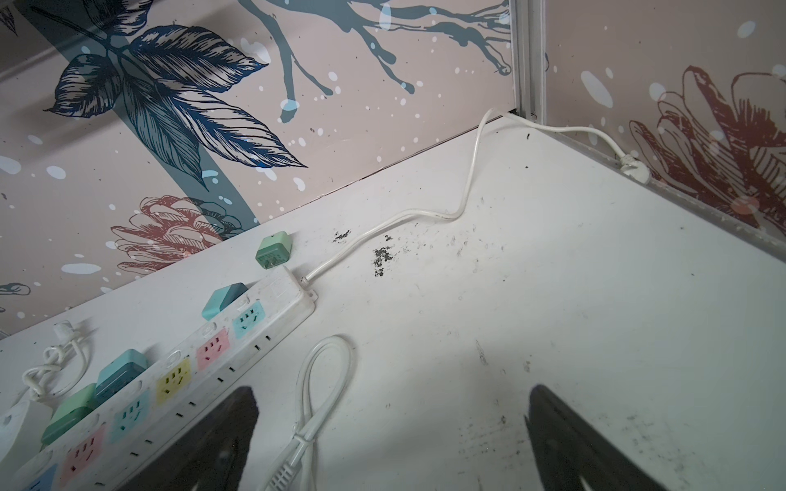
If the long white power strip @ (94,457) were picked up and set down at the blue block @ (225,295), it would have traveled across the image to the right.
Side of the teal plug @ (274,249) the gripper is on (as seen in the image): right
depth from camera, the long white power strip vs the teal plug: closer
